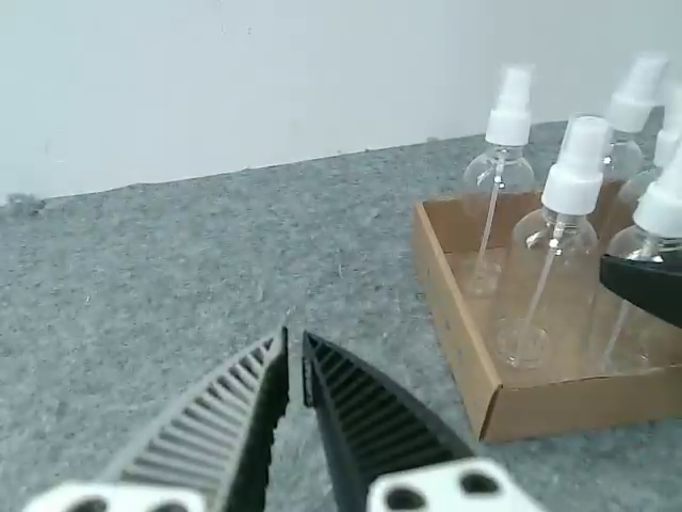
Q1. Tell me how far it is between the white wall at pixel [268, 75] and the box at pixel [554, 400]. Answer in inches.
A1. 16.1 inches

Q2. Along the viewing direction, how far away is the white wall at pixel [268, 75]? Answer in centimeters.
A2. 49.8 centimeters

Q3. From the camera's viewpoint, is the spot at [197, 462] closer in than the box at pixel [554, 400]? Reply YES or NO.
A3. YES

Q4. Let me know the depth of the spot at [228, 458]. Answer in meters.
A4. 0.085 meters

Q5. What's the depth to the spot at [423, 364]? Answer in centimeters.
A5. 31.4 centimeters

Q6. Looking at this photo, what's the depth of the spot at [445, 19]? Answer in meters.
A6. 0.494 meters

